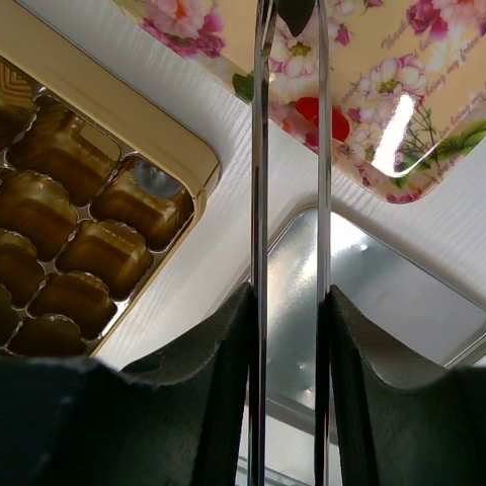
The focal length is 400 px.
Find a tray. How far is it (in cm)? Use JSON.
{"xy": [89, 192], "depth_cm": 20.2}
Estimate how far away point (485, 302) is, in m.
0.287
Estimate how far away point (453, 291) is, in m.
0.281
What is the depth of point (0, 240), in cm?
24.1
